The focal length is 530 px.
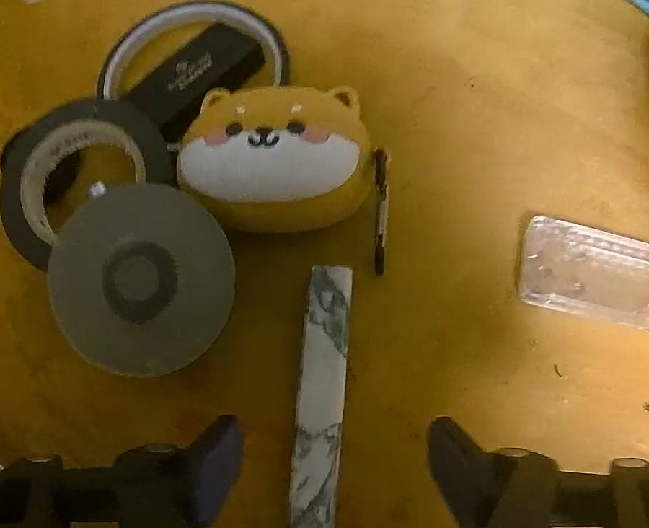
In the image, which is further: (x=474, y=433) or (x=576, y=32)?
(x=576, y=32)

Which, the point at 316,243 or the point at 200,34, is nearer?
the point at 316,243

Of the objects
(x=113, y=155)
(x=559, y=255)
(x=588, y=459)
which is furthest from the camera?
(x=113, y=155)

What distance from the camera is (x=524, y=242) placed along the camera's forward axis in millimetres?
200

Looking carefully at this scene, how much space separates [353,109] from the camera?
19.6 cm

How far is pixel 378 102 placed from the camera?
0.234 meters

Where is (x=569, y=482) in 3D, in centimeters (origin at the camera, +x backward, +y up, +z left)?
(-8.4, -3.8, -4.4)

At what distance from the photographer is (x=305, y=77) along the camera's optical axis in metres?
0.244

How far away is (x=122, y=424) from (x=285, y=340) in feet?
0.228

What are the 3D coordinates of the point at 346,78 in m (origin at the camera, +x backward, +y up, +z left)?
(-0.241, 0.086, -0.010)

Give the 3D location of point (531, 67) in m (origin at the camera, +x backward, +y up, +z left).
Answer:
(-0.240, 0.097, -0.100)

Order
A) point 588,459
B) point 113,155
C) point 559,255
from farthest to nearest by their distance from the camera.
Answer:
1. point 113,155
2. point 559,255
3. point 588,459

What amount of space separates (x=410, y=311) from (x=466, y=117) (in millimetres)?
94

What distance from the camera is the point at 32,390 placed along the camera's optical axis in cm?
19.2

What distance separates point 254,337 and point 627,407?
14.2 centimetres

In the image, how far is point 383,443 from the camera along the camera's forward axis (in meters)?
0.177

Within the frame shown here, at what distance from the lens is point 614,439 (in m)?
0.169

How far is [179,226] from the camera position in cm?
15.7

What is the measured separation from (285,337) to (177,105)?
11.1 centimetres

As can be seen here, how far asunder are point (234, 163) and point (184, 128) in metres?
0.065

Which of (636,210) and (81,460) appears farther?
(636,210)

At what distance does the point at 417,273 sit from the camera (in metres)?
0.200

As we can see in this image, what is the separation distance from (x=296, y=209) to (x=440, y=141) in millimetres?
81
